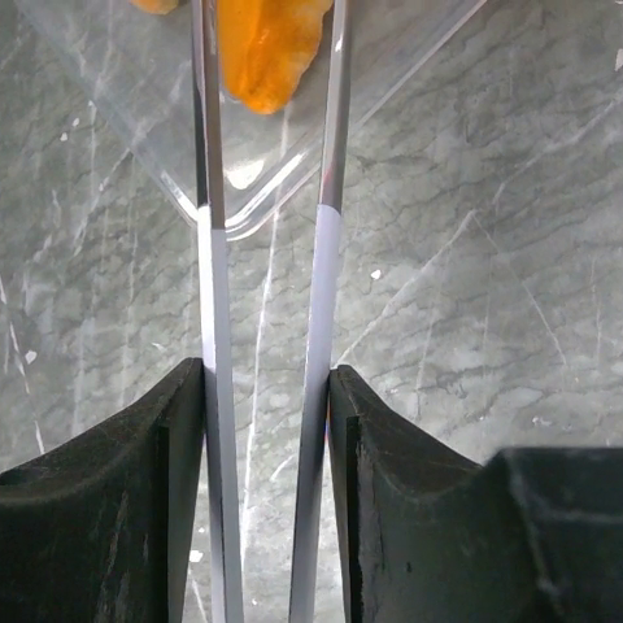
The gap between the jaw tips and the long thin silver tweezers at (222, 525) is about 1.5 inches.
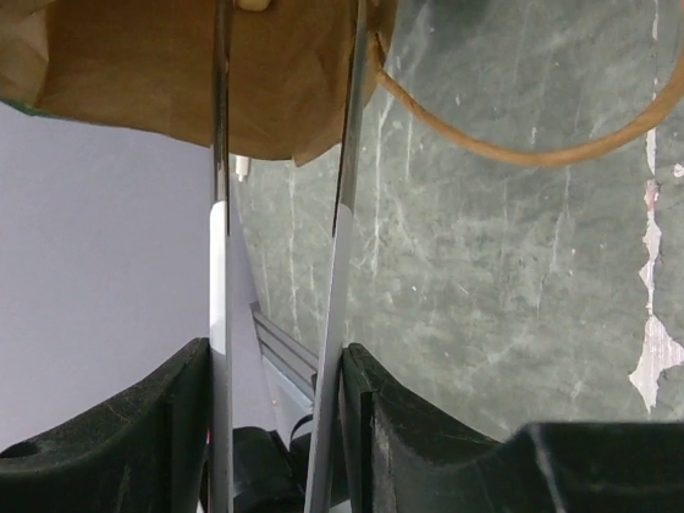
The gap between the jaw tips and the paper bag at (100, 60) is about 5.7 inches.
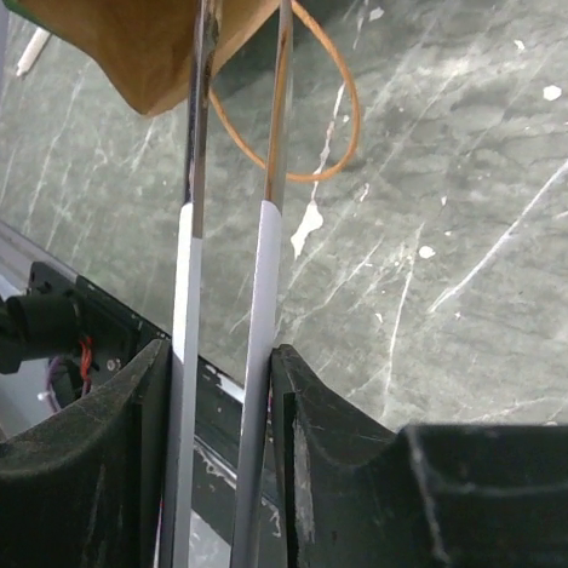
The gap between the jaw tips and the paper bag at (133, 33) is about 10.1 inches.
